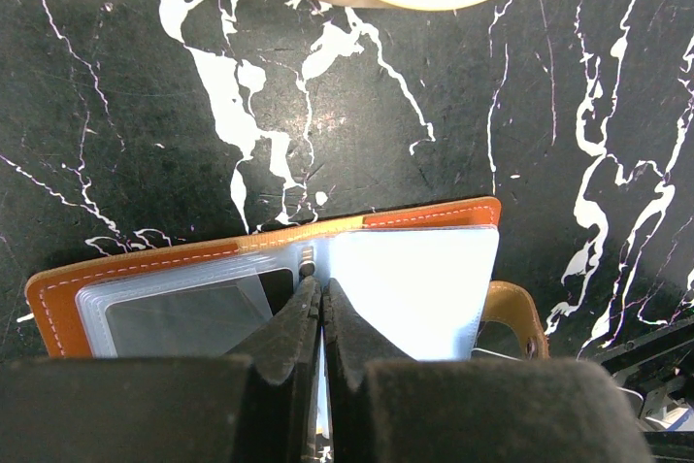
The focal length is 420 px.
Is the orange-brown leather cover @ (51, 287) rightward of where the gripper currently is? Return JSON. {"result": false}
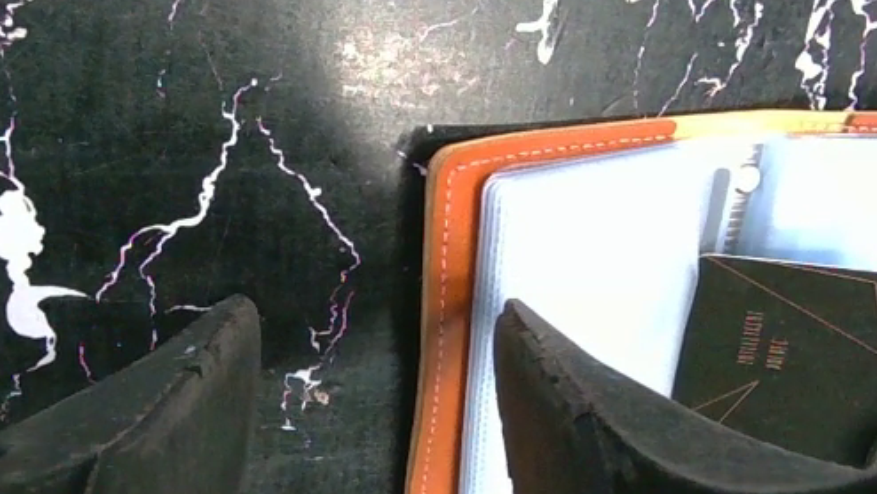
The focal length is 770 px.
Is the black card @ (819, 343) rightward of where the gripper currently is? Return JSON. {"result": true}
